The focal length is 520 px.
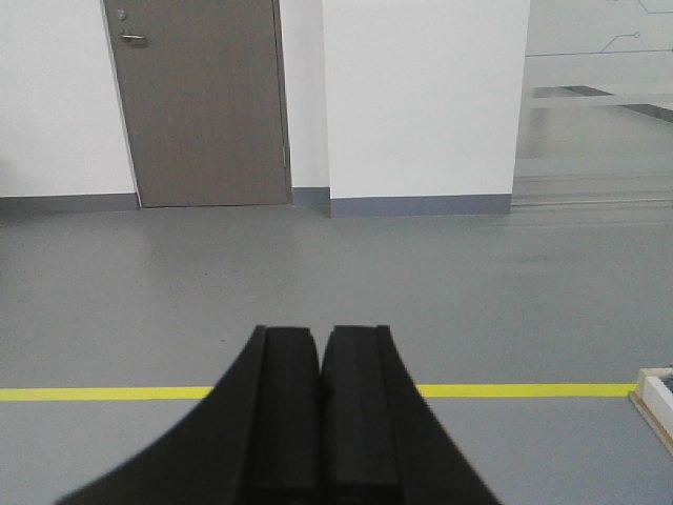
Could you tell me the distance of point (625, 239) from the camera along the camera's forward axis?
2348 millimetres

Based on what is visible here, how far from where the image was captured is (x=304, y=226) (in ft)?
8.81

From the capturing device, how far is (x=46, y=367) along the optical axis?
166.1cm

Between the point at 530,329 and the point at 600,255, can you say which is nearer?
the point at 530,329

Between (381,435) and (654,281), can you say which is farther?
(654,281)

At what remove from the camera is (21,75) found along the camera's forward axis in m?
2.84

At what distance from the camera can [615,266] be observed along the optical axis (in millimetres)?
2111

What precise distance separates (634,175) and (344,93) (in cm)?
159.5

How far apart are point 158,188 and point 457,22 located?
72.91 inches

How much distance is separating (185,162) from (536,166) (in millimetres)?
1923

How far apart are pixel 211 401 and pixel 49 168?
332.7 cm

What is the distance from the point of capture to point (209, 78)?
9.216ft

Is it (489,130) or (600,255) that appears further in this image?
(489,130)

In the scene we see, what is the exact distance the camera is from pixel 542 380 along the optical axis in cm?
148.8

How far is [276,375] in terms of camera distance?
110 mm

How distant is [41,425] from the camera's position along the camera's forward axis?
141.5 cm

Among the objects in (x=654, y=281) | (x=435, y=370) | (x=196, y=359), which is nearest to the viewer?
(x=435, y=370)

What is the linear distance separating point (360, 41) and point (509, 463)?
6.365ft

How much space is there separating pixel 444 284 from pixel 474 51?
3.845 ft

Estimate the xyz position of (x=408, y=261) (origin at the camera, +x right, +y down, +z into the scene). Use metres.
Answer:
(0.368, 0.140, 2.246)

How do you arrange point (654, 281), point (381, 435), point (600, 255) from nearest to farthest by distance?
point (381, 435) → point (654, 281) → point (600, 255)

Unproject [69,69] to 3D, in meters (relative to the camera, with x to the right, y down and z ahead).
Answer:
(-1.357, -0.854, 2.816)

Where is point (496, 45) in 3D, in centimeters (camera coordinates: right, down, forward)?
(81.7, -86.4, 246.6)
